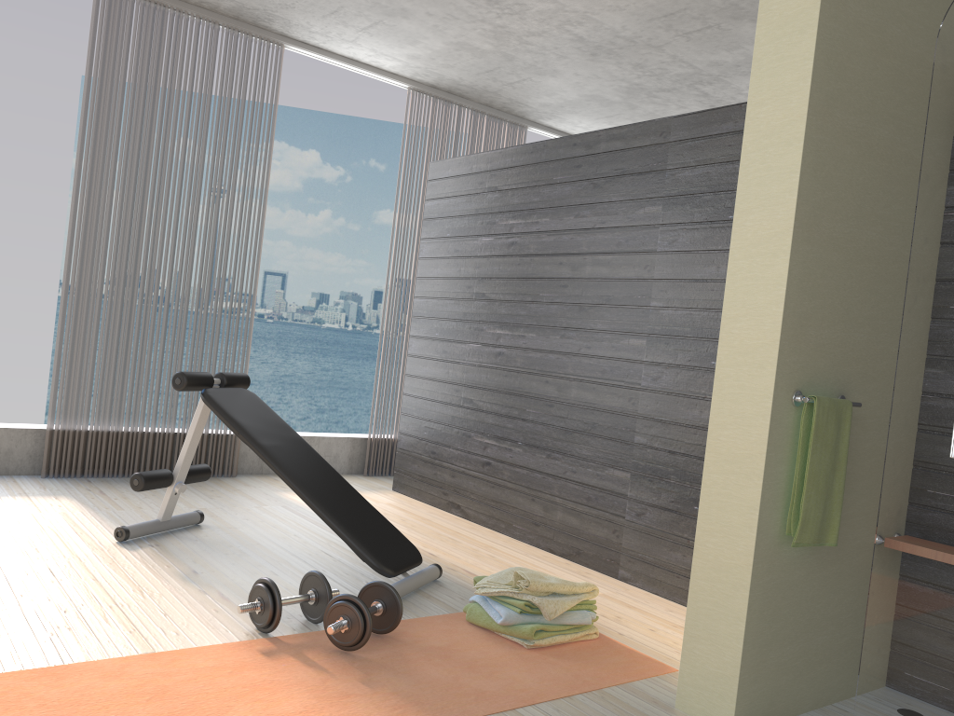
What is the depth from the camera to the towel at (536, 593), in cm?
303.8
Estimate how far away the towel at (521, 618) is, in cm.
301.7
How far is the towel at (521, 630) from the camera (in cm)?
299.3
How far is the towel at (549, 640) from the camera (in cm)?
299.8
